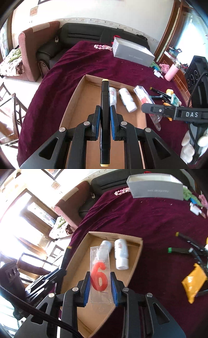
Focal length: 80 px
The spot at pixel (158, 260) is how far from the camera (cm)? Reply in plain English.
Close to 15.6 cm.

Estimate how far from the lens the spot at pixel (67, 227) is. [cm] Reply in plain English.
Close to 139.0 cm.

How far does the camera sit from the spot at pixel (157, 242) (cm)? Reply in plain English.
Roughly 17.3 cm.

distance from camera to the spot at pixel (156, 290) (cm)? Reply in plain English.
13.0 cm.

Which has more distance from the camera: the spot at pixel (124, 258) or the spot at pixel (129, 226)? Reply in plain English.
The spot at pixel (129, 226), by depth.

The spot at pixel (57, 216): more than 100 cm from the lens or not? (yes/no)
yes

How far is the spot at pixel (129, 226) located from the spot at pixel (156, 290) (cm)? Reply in plain English.
It's about 20.9 cm.

How far is the spot at pixel (157, 242) located from the spot at pixel (158, 260) (cm)? Reply in plain English.
Close to 5.1 cm.

